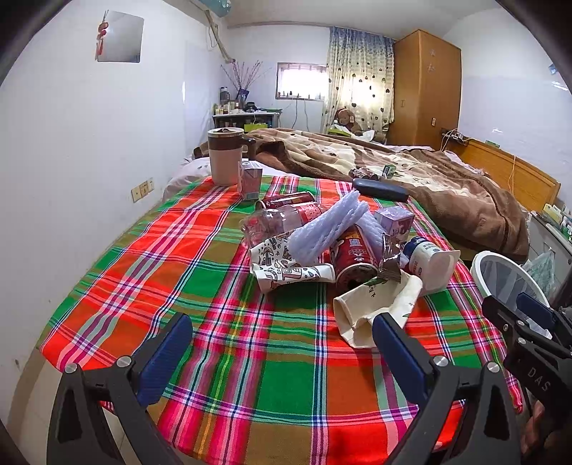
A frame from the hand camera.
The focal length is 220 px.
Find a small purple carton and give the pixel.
column 393, row 220
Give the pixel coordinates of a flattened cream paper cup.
column 375, row 304
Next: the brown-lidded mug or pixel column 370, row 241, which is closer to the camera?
pixel column 370, row 241
